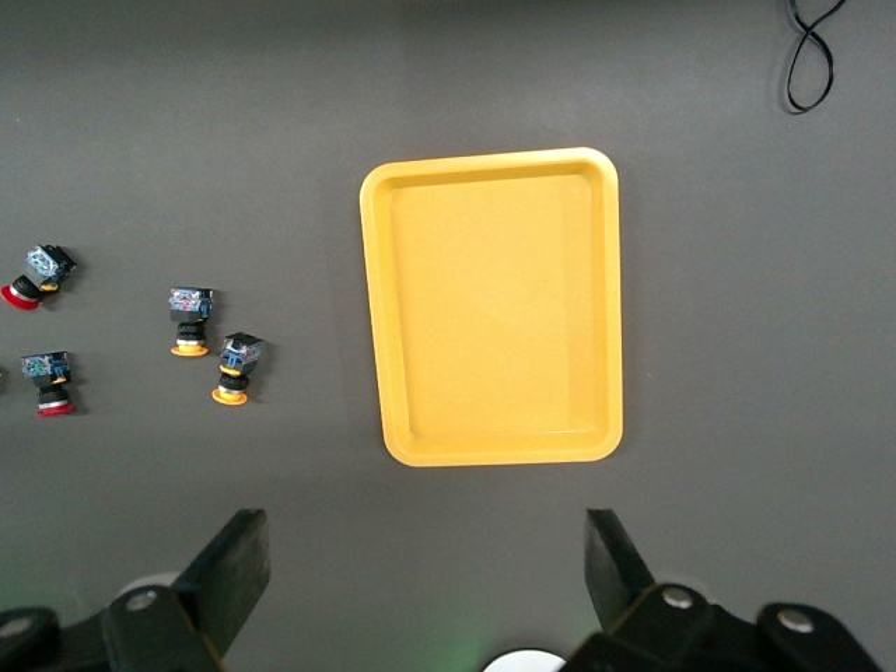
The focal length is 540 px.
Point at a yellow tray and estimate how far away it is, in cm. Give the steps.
Location: (494, 308)
Edge pixels: (488, 155), (498, 463)
Apparent span = sqrt((498 - 488)**2 + (463 - 155)**2) = 308 px
Actual span ~ 33.2 cm
Depth = focal length * actual span / apparent span = 540 * 33.2 / 308 = 58.2 cm
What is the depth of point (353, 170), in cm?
59.1
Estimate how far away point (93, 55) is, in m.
0.597
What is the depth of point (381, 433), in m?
0.646
